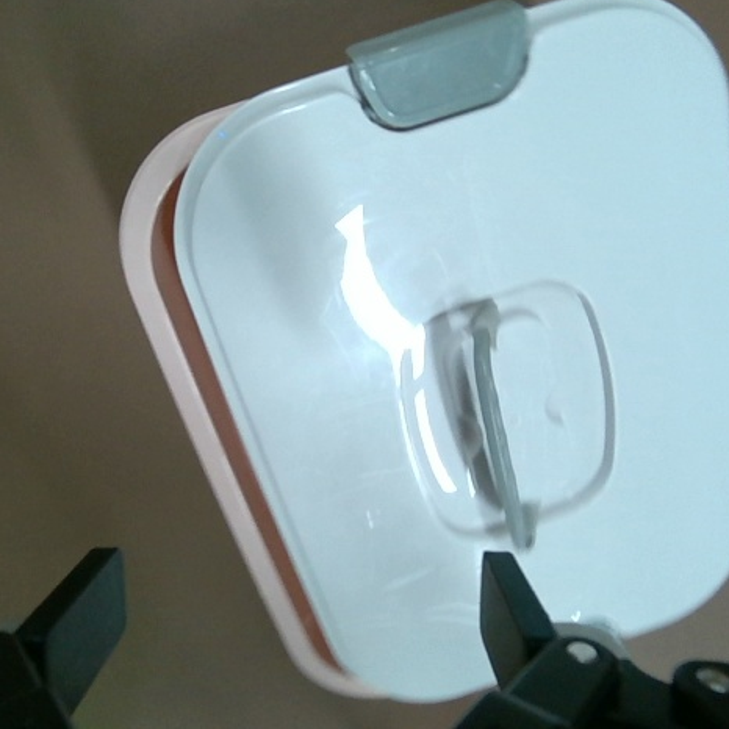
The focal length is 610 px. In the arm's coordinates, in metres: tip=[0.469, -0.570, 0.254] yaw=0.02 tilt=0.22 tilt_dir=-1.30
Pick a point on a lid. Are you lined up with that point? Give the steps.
Lid: at (468, 318)
Going straight down, the gripper lands at: (305, 427)
Offset right in the image ~ 0.074 m
Offset up in the image ~ 0.046 m
Image right, in the arm's axes = (cos(yaw), sin(yaw)) = (cos(0.02), sin(0.02)) = (1.000, 0.020)
Image up, in the arm's axes = (-sin(yaw), cos(yaw)) = (-0.020, 1.000)
Move = offset right * image right + offset up * image up = 0.074 * (1.000, 0.020) + 0.046 * (-0.020, 1.000) = (0.073, 0.047) m
New position = tip + move = (0.469, -0.570) + (0.073, 0.047) = (0.542, -0.523) m
Distance to move = sqrt(0.073**2 + 0.047**2) = 0.087 m
Lined up (within 0.02 m)? 0.087 >= 0.02, so no
